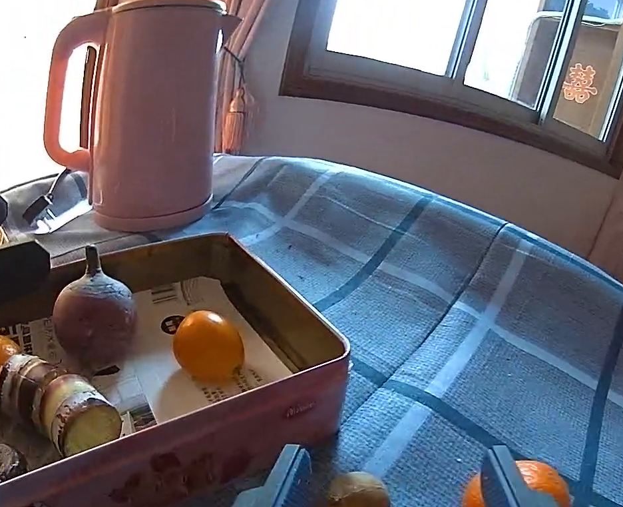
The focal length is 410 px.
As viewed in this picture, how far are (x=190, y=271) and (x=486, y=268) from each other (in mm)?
231

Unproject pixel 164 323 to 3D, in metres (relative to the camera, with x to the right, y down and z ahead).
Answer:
(-0.096, 0.040, 0.251)

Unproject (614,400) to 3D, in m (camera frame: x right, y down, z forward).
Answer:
(0.213, 0.095, 0.218)

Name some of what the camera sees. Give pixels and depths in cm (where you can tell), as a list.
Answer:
- pink kettle (155, 116): 35.8 cm
- purple round fruit (93, 312): 19.2 cm
- pink metal tin (142, 482): 12.4 cm
- mandarin (548, 482)
- small brownish fruit (355, 504): 13.0 cm

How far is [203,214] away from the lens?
429 mm

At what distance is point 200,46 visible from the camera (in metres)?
0.347

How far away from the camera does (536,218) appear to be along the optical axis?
1.686 metres

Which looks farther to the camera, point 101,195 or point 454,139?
point 454,139

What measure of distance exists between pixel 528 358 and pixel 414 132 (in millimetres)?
1165

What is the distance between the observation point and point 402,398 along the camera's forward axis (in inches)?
8.22

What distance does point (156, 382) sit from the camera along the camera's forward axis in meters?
0.204

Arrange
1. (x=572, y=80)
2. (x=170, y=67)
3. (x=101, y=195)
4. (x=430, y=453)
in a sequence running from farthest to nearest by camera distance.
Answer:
(x=572, y=80)
(x=101, y=195)
(x=170, y=67)
(x=430, y=453)

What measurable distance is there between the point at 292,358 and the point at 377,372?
5.1 centimetres

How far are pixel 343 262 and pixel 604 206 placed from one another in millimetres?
2168

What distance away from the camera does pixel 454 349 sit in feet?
0.815

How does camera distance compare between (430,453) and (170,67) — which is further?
(170,67)

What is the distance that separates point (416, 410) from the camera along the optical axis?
19.9 cm

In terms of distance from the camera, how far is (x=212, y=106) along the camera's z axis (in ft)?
1.304
